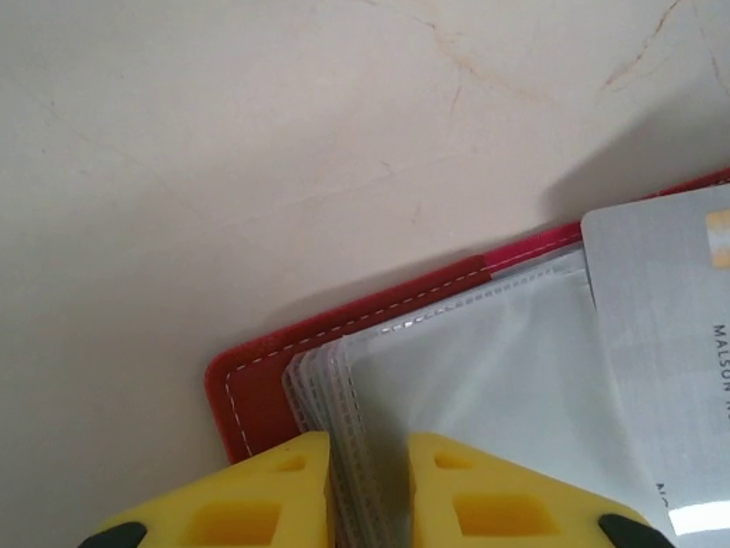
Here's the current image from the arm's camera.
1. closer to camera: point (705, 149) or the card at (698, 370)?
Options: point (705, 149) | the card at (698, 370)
the card at (698, 370)
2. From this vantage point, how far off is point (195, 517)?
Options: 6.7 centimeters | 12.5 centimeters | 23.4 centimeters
6.7 centimeters
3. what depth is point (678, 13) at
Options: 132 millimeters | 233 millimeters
132 millimeters
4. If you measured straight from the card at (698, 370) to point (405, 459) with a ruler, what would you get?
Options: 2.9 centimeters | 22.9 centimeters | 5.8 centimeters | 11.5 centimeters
5.8 centimeters
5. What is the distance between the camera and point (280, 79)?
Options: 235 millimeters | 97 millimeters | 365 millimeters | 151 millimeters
97 millimeters
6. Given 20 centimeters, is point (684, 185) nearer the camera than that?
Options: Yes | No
Yes
